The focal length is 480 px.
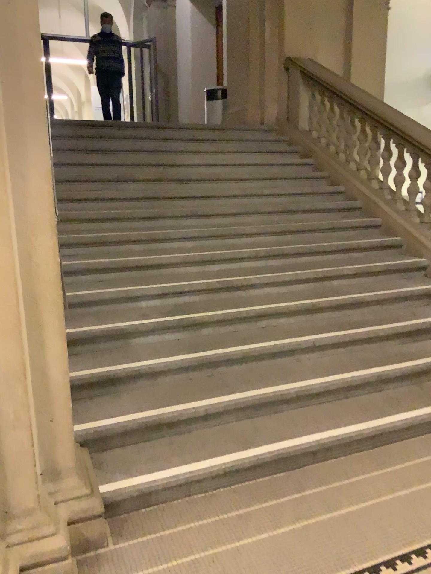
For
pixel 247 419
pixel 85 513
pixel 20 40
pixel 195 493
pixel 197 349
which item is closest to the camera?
pixel 20 40

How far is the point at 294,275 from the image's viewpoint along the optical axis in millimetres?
3881

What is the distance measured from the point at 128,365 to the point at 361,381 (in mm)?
1486

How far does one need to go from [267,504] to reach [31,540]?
1.06 meters

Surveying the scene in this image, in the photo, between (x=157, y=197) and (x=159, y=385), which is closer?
(x=159, y=385)

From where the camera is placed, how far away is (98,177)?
455cm

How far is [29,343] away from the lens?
5.80 ft

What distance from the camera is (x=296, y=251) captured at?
420cm

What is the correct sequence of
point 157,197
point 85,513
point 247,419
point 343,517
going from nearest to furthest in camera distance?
1. point 85,513
2. point 343,517
3. point 247,419
4. point 157,197

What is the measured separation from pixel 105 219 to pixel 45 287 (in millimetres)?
2406

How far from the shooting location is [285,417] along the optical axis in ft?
9.00

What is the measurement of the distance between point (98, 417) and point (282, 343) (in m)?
1.32

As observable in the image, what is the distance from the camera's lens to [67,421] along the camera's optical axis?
2021 millimetres

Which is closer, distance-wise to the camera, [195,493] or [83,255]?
[195,493]

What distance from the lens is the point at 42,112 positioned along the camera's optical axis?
170 cm

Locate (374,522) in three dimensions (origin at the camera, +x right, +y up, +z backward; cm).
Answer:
(72, -109, -214)

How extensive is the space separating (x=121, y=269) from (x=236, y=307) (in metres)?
0.93

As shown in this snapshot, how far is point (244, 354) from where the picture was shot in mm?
3064

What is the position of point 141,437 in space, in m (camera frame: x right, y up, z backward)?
(-0.39, -0.83, -2.54)

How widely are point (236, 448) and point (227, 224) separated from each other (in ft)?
7.80

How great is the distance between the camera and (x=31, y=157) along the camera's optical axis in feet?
5.63

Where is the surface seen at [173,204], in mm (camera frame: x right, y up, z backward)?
(-395, 727, -4520)

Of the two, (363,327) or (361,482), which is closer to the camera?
(361,482)
